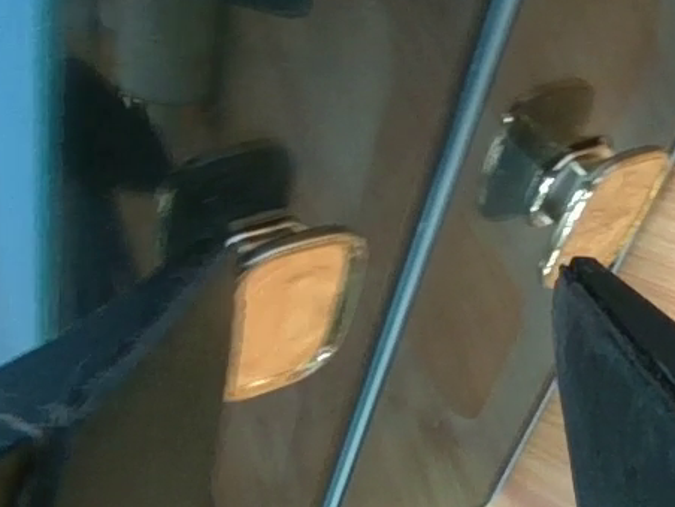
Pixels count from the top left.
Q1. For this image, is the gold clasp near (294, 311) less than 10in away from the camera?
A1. yep

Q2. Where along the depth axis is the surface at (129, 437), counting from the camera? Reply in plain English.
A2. It's about 3.8in away.

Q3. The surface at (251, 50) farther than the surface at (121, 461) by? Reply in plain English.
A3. Close to 1.2in.

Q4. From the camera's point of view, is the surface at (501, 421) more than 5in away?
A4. yep

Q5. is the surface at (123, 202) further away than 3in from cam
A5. yep

